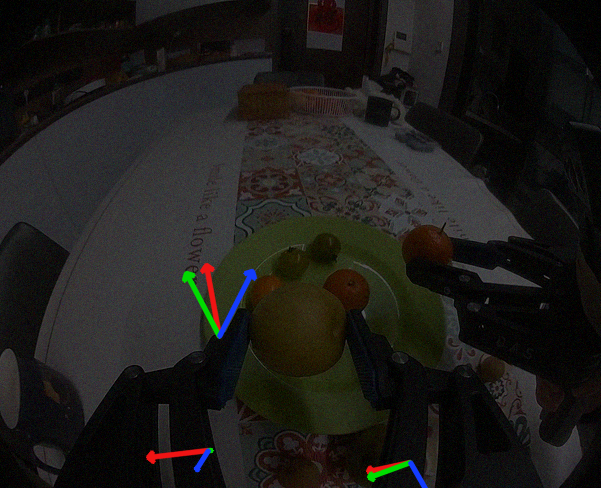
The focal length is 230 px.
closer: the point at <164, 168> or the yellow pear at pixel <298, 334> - the yellow pear at pixel <298, 334>
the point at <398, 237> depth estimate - 11.0 inches
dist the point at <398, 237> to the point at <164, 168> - 17.9 inches
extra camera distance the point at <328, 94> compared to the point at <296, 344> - 26.6 inches
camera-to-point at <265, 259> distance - 9.0 inches
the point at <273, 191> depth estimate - 13.3 inches
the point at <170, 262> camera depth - 9.5 inches
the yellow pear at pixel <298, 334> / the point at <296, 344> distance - 0.2 inches
